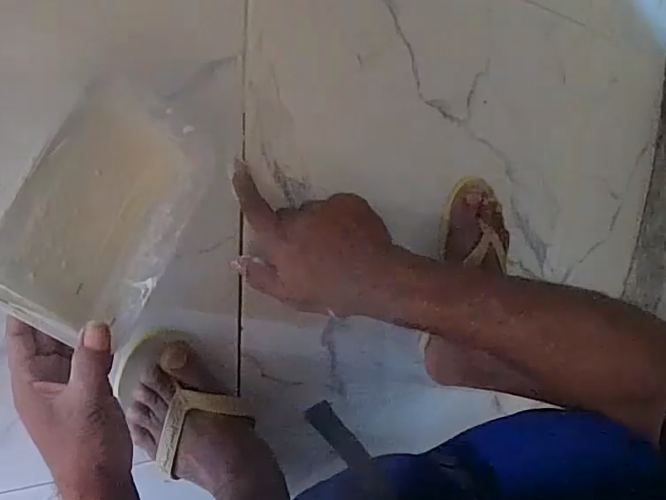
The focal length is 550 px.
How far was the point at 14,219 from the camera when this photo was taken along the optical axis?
1.057ft

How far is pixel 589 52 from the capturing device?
0.659 meters

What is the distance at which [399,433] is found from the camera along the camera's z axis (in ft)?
2.166

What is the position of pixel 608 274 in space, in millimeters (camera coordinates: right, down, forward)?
(478, 23, 852)

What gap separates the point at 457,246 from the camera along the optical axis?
59.2 cm

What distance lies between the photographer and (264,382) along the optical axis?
1.726 ft

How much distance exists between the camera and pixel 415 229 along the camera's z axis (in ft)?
1.912

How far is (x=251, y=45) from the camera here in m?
0.427

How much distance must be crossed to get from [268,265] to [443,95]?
27.1 centimetres

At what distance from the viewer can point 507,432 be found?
1.656 ft

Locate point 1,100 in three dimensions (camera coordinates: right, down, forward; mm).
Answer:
(-232, -119, 331)

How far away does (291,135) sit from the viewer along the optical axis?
475 mm

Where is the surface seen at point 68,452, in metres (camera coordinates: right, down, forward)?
(-0.169, 0.127, 0.302)
